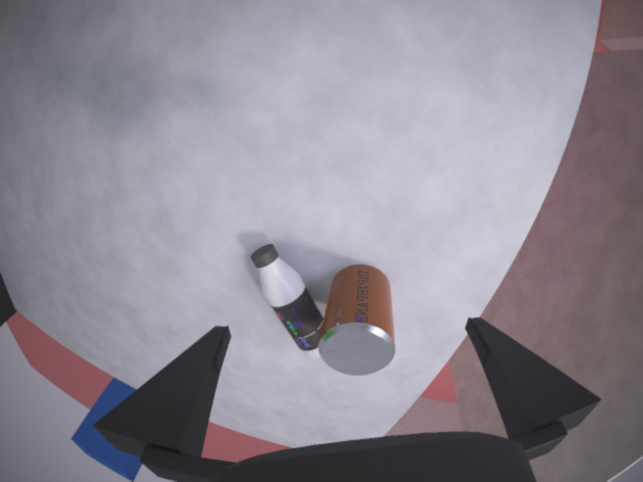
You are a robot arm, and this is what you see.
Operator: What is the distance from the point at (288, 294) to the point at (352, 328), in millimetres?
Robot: Roughly 99 millimeters.
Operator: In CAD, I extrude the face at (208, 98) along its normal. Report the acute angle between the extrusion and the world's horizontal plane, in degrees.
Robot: Roughly 90 deg.
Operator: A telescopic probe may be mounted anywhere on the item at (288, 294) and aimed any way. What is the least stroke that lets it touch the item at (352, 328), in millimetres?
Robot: Roughly 18 millimeters.
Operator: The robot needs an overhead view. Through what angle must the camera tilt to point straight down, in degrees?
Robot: Roughly 28 deg.
